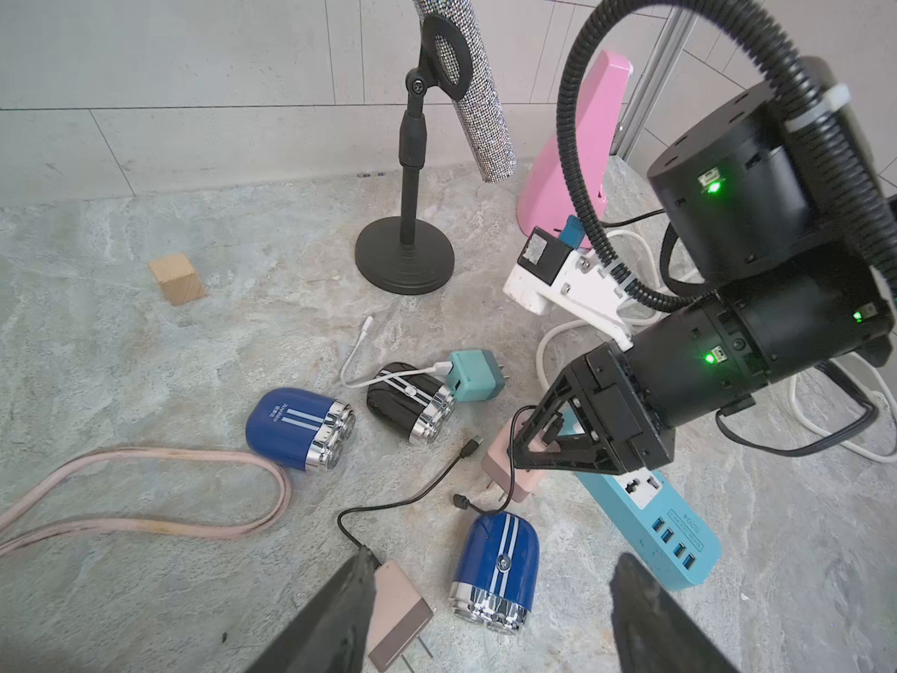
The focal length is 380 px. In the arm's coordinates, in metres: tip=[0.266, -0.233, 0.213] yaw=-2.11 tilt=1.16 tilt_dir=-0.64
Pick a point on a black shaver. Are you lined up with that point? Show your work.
Black shaver: at (411, 402)
Spot straight below the gripper: (423, 639)
Gap right in the picture ≈ -0.031 m
Gap up in the picture ≈ 0.151 m
Picture right, in the arm's axes = (cos(yaw), sin(yaw)) = (cos(-2.11), sin(-2.11)) = (-0.513, -0.858)
Picture up, in the arm's axes = (-sin(yaw), cos(yaw)) = (0.858, -0.513)
Move = gap right × picture right + gap up × picture up = -0.031 × (-0.513, -0.858) + 0.151 × (0.858, -0.513) = (0.145, -0.051) m
Target = tip + move = (0.266, -0.233) + (0.145, -0.051) = (0.411, -0.284) m
Distance to move = √(0.145² + (-0.051)²) = 0.154 m
Lined up (within 0.02 m)? 0.154 ≥ 0.02, so no
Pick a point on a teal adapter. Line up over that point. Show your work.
Teal adapter: at (472, 375)
Spot straight below the gripper: (423, 639)
Gap right in the picture ≈ 0.020 m
Gap up in the picture ≈ 0.181 m
Picture right, in the arm's axes = (cos(yaw), sin(yaw)) = (cos(-2.11), sin(-2.11)) = (-0.513, -0.858)
Picture up, in the arm's axes = (-sin(yaw), cos(yaw)) = (0.858, -0.513)
Move = gap right × picture right + gap up × picture up = 0.020 × (-0.513, -0.858) + 0.181 × (0.858, -0.513) = (0.145, -0.110) m
Target = tip + move = (0.266, -0.233) + (0.145, -0.110) = (0.411, -0.343) m
Distance to move = √(0.145² + (-0.110)²) = 0.182 m
Lined up before the move (within 0.02 m)? 0.182 ≥ 0.02, so no
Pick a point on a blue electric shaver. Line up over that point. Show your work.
Blue electric shaver: at (498, 561)
Spot straight below the gripper: (423, 639)
Gap right in the picture ≈ 0.045 m
Gap up in the picture ≈ 0.040 m
Picture right, in the arm's axes = (cos(yaw), sin(yaw)) = (cos(-2.11), sin(-2.11)) = (-0.513, -0.858)
Picture up, in the arm's axes = (-sin(yaw), cos(yaw)) = (0.858, -0.513)
Move = gap right × picture right + gap up × picture up = 0.045 × (-0.513, -0.858) + 0.040 × (0.858, -0.513) = (0.011, -0.059) m
Target = tip + move = (0.266, -0.233) + (0.011, -0.059) = (0.277, -0.292) m
Distance to move = √(0.011² + (-0.059)²) = 0.060 m
Lined up before the move (within 0.02 m)? 0.060 ≥ 0.02, so no
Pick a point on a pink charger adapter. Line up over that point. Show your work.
Pink charger adapter: at (500, 469)
Spot straight below the gripper: (423, 639)
Gap right in the picture ≈ 0.049 m
Gap up in the picture ≈ 0.106 m
Picture right, in the arm's axes = (cos(yaw), sin(yaw)) = (cos(-2.11), sin(-2.11)) = (-0.513, -0.858)
Picture up, in the arm's axes = (-sin(yaw), cos(yaw)) = (0.858, -0.513)
Move = gap right × picture right + gap up × picture up = 0.049 × (-0.513, -0.858) + 0.106 × (0.858, -0.513) = (0.066, -0.096) m
Target = tip + move = (0.266, -0.233) + (0.066, -0.096) = (0.332, -0.329) m
Distance to move = √(0.066² + (-0.096)²) = 0.116 m
Lined up before the move (within 0.02 m)? 0.116 ≥ 0.02, so no
